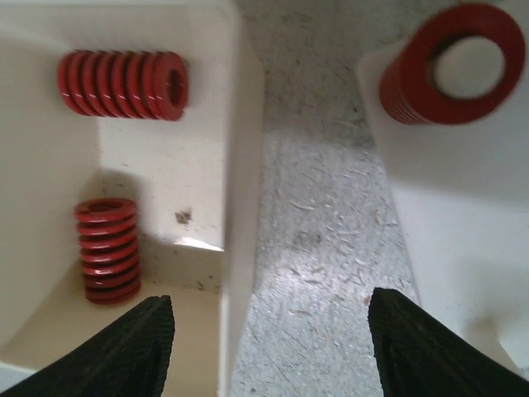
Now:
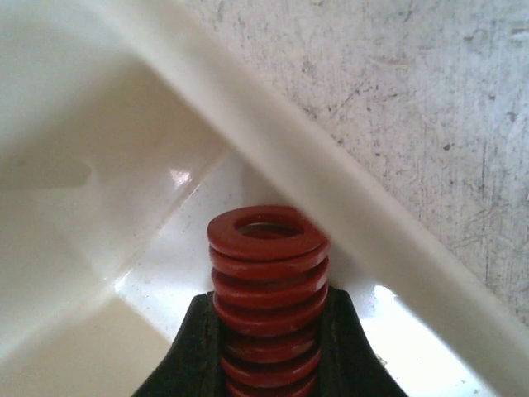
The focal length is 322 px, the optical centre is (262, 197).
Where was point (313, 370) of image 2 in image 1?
on the gripper
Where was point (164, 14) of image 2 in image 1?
out of view
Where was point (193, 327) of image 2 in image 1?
on the gripper
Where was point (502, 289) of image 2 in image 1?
[281, 159]
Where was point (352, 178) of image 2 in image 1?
[217, 77]
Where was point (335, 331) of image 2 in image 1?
on the gripper
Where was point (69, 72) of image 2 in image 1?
out of view
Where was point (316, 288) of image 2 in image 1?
on the gripper
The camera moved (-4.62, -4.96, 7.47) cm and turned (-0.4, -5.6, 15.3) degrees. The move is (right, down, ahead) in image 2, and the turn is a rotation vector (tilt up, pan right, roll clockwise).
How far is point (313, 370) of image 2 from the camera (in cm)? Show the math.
In image 1: it moves with the camera, so can't triangulate
Depth ≈ 7.8 cm
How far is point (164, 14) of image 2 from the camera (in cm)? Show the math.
In image 1: out of view, so can't triangulate
Depth ≈ 8.4 cm
